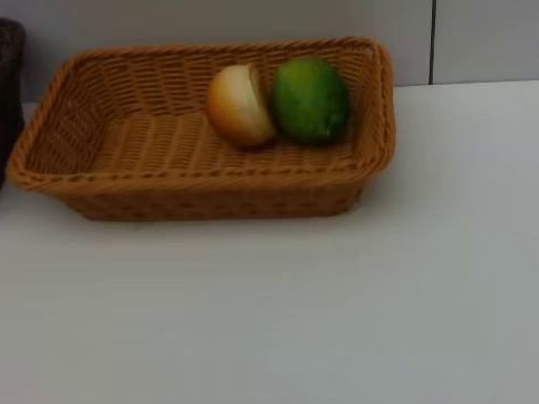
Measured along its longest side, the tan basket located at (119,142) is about 276 mm.
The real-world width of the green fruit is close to 61 mm.
